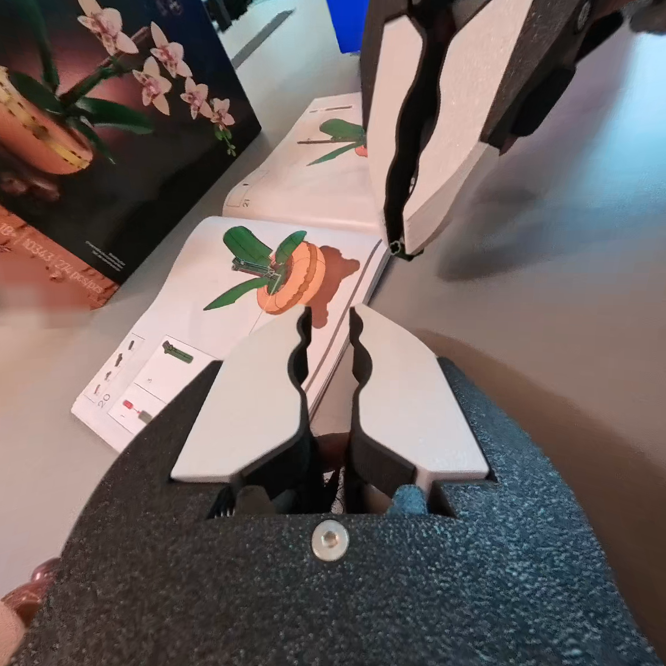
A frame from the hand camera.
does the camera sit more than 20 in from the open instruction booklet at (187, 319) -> no
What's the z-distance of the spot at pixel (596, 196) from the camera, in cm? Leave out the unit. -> 17.6
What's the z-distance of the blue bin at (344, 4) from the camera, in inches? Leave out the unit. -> 12.1
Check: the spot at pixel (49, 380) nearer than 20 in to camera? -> yes
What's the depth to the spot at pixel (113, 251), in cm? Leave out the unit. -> 26.9
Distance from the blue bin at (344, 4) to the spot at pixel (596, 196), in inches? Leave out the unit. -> 12.6
